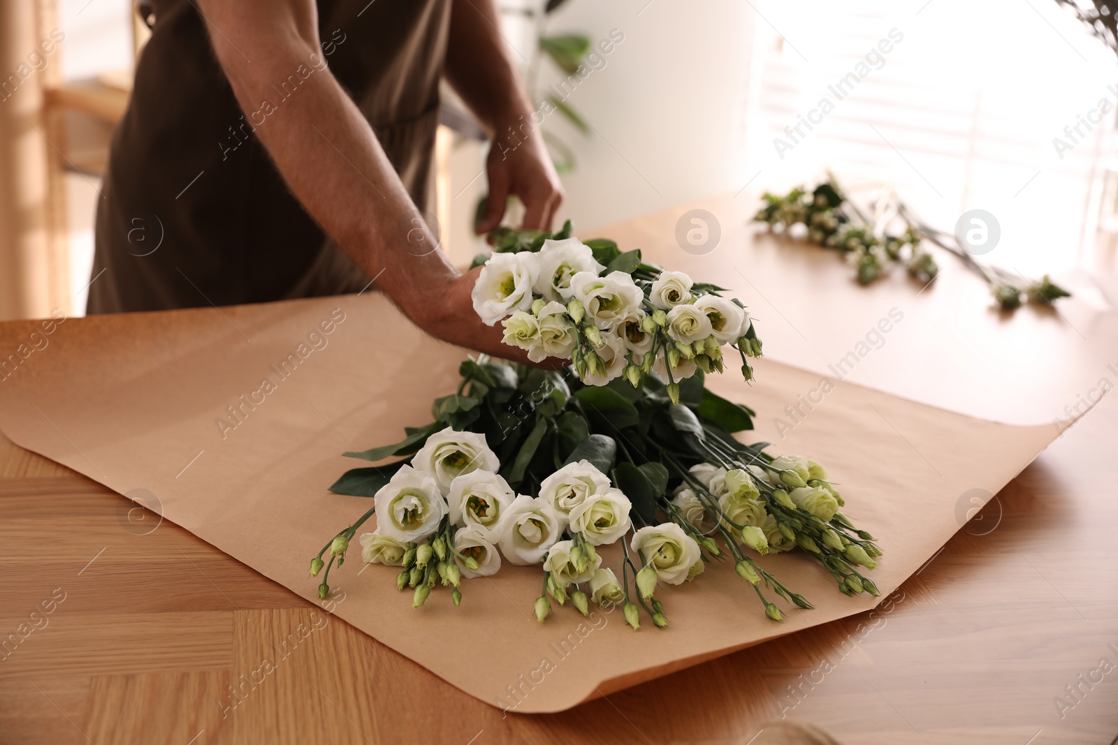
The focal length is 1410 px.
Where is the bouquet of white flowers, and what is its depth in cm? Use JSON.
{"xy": [597, 452], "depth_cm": 104.2}
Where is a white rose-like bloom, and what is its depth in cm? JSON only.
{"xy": [454, 456], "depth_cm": 103.0}
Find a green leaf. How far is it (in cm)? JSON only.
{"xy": [400, 446], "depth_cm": 110.4}
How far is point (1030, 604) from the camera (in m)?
0.992
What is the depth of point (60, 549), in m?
1.016
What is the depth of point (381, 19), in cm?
147.7
